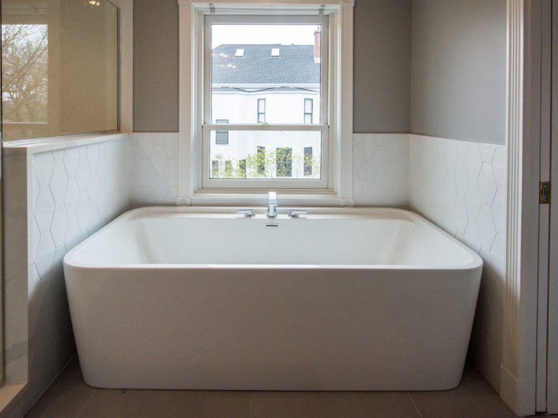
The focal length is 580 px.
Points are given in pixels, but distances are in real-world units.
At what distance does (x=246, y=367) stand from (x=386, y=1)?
7.96ft

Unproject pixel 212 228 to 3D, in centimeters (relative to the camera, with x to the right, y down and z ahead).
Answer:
(-39, 12, 341)

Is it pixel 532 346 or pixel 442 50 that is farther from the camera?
pixel 442 50

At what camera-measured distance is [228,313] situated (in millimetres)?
2255

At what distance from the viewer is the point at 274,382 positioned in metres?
2.36

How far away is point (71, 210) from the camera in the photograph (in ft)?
8.45

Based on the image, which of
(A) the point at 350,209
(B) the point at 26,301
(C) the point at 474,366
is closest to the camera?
(B) the point at 26,301

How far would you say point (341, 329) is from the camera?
7.47 ft

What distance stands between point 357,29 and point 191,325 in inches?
87.3

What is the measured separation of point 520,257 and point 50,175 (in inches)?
73.3

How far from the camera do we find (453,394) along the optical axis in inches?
93.2

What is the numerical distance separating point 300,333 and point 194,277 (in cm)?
47

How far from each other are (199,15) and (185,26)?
0.69 feet

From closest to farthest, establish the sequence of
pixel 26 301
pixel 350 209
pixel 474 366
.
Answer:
1. pixel 26 301
2. pixel 474 366
3. pixel 350 209

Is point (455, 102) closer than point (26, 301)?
No

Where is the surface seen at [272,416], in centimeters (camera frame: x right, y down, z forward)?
(-3, 78, 218)

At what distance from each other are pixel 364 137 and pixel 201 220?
115cm

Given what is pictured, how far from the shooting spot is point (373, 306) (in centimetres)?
225

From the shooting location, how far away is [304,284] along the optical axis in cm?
223

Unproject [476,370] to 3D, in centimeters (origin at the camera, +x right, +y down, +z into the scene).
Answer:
(88, 72, 260)

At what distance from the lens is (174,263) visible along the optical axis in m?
3.42

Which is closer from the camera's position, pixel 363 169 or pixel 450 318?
pixel 450 318

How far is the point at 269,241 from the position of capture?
3425mm
